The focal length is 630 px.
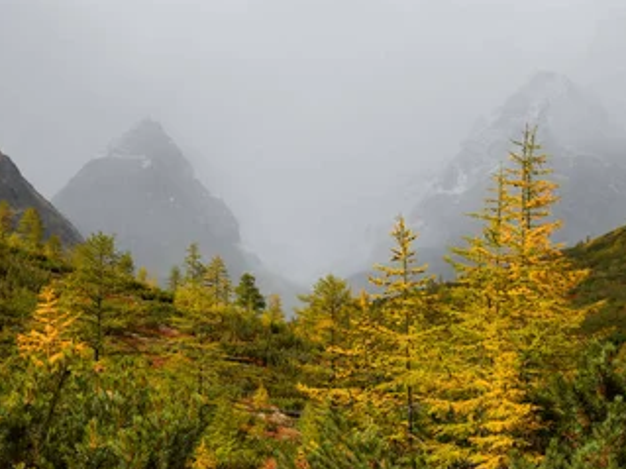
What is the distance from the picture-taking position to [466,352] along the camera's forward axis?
1114 centimetres

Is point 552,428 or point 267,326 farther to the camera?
point 267,326

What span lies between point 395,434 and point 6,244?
4366 cm

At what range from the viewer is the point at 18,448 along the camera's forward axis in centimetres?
640

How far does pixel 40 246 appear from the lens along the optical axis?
57156 millimetres

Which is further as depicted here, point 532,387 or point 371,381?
point 371,381

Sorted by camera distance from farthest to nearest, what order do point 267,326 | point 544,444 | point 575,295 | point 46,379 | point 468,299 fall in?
point 575,295, point 267,326, point 468,299, point 544,444, point 46,379

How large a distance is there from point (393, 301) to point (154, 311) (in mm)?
22436

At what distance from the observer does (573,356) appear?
11095 mm

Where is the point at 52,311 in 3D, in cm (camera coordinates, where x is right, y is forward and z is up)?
(-658, 1552, -196)

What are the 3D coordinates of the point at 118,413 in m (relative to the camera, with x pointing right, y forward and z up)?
(-2.19, 6.86, -2.02)

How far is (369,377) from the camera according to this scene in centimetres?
1433

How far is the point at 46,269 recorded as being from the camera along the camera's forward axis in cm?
4013

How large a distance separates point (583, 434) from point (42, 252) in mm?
49820

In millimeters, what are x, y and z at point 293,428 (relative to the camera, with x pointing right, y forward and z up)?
(-754, 23156, -7416)

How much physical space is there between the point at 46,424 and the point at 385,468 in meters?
4.31

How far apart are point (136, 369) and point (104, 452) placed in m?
3.24

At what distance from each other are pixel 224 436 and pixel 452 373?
6.22 m

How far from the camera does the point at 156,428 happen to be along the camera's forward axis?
6300 mm

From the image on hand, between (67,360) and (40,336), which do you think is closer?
(67,360)

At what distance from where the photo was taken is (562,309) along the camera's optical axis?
12.2 metres

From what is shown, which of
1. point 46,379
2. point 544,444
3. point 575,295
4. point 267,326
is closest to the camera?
point 46,379

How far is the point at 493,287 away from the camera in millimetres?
12019
